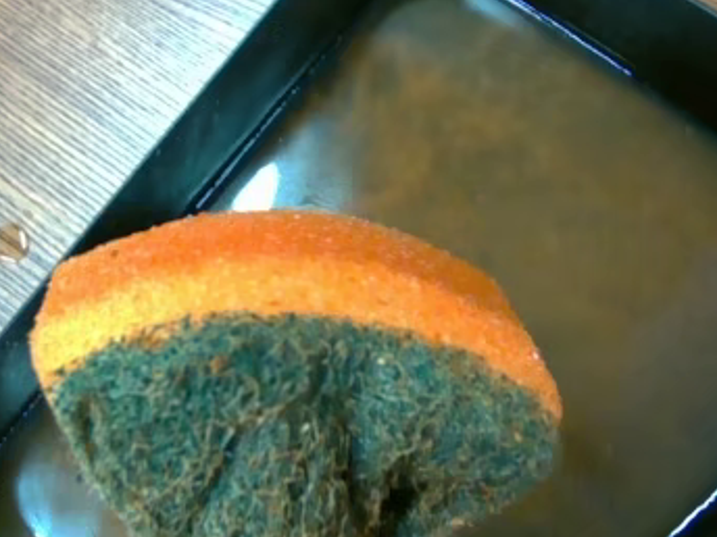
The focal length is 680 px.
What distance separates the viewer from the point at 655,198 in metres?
0.206

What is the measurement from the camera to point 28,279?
0.776 ft

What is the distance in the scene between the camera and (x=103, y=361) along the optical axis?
6.4cm

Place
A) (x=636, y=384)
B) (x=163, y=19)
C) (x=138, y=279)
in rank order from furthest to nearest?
1. (x=163, y=19)
2. (x=636, y=384)
3. (x=138, y=279)

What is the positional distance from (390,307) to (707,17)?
0.506 feet

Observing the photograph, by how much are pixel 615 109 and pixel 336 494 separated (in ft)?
0.587

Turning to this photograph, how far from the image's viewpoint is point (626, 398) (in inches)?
7.82

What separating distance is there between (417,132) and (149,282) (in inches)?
6.42

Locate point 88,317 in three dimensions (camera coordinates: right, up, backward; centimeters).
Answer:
(-2.8, -0.5, -6.7)

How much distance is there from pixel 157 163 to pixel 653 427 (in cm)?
16.0

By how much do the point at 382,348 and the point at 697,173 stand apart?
0.171 metres

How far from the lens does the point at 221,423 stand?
66 millimetres

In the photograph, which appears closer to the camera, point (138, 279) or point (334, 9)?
point (138, 279)

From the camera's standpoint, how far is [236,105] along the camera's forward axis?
8.21 inches

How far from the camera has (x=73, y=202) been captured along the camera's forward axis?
239mm

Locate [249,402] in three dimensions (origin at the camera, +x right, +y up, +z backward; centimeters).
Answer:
(-1.1, -1.3, -6.5)

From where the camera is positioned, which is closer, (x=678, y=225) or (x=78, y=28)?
(x=678, y=225)

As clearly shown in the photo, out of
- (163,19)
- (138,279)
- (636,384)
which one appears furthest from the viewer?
(163,19)

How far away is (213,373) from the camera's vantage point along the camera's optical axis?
6.4 cm

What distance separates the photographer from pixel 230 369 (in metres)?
0.064

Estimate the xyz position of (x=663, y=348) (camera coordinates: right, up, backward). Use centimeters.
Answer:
(8.5, -2.3, -19.9)

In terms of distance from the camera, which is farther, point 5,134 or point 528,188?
point 5,134
